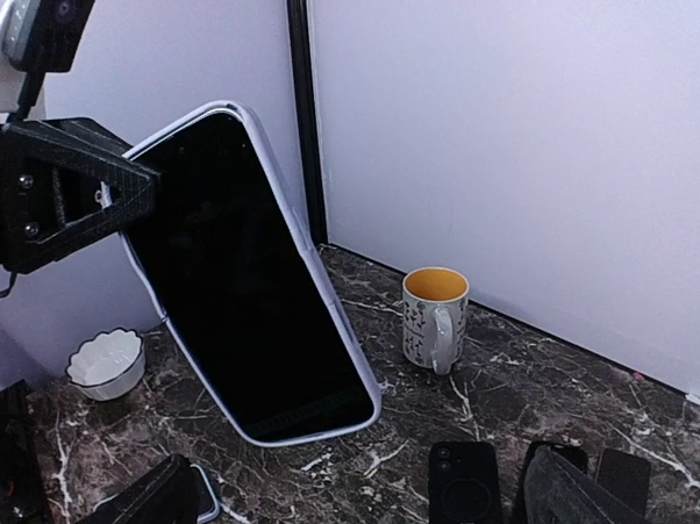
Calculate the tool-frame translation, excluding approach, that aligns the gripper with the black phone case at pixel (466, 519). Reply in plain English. You'd move 10.4 centimetres to the right and 27.2 centimetres down.
